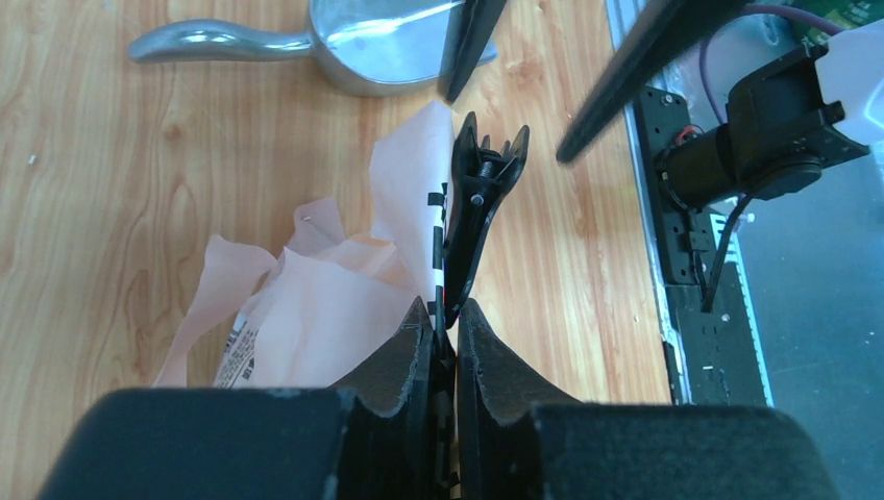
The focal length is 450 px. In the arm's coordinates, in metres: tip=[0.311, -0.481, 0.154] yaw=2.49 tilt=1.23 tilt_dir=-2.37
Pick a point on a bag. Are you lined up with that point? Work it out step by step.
Bag: pixel (334, 313)
Spot straight below the gripper: (445, 306)
Offset right in the picture ≈ -0.034 m
Offset up in the picture ≈ -0.002 m
Picture right, in the arm's axes = (cos(yaw), sin(yaw)) = (cos(2.49), sin(2.49)) = (-0.795, 0.606)
Picture up, in the arm's axes = (-sin(yaw), cos(yaw)) = (-0.606, -0.795)
Move = offset right * picture right + offset up * picture up = -0.034 * (-0.795, 0.606) + (-0.002) * (-0.606, -0.795) = (0.028, -0.019) m
Target = tip + move = (0.311, -0.481) + (0.028, -0.019) = (0.339, -0.500) m
Distance to move = sqrt(0.028^2 + (-0.019)^2) = 0.034 m
Lined up (within 0.02 m)? 0.034 >= 0.02, so no
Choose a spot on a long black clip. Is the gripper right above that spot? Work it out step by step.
Long black clip: pixel (481, 193)
Spot straight below the gripper: (445, 306)
Offset right in the picture ≈ 0.001 m
Offset up in the picture ≈ 0.031 m
Picture right, in the arm's axes = (cos(yaw), sin(yaw)) = (cos(2.49), sin(2.49)) = (-0.795, 0.606)
Picture up, in the arm's axes = (-sin(yaw), cos(yaw)) = (-0.606, -0.795)
Move = offset right * picture right + offset up * picture up = 0.001 * (-0.795, 0.606) + 0.031 * (-0.606, -0.795) = (-0.020, -0.024) m
Target = tip + move = (0.311, -0.481) + (-0.020, -0.024) = (0.291, -0.505) m
Distance to move = sqrt((-0.020)^2 + (-0.024)^2) = 0.031 m
Lined up (within 0.02 m)? 0.031 >= 0.02, so no
